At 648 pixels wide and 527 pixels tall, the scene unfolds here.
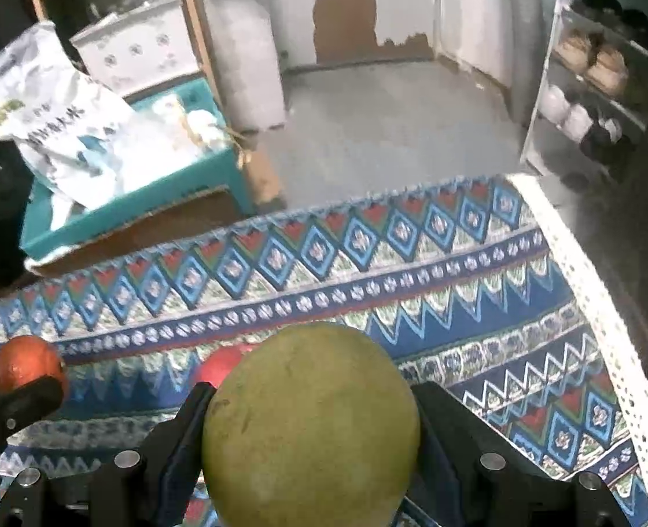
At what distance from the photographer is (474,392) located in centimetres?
22.5

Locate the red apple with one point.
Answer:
[224, 363]

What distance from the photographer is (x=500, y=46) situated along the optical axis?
44.82 inches

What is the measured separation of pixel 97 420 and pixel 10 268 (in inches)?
28.68

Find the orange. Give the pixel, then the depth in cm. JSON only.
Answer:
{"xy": [27, 369], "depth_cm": 12.4}

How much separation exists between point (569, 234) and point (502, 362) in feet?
0.476

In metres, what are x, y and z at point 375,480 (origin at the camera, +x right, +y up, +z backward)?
(0.013, -0.050, -0.072)

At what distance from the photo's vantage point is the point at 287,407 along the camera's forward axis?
3.03 inches

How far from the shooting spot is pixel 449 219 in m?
0.303

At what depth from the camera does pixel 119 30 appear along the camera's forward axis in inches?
18.32

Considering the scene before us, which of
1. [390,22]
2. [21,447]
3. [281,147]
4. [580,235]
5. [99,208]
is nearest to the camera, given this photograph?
[21,447]

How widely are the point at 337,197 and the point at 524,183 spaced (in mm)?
614

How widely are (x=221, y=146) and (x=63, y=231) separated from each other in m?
0.249

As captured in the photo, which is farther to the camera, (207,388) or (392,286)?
(392,286)

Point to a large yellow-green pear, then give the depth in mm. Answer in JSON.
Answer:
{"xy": [310, 442], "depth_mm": 72}

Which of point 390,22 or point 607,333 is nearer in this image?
point 607,333

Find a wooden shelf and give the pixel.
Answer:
(186, 2)

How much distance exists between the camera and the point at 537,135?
86.2cm

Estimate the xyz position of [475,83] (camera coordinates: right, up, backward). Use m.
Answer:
(0.663, 0.802, -1.322)

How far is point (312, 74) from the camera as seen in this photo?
55.08 inches

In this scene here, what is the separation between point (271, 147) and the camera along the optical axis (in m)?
1.058
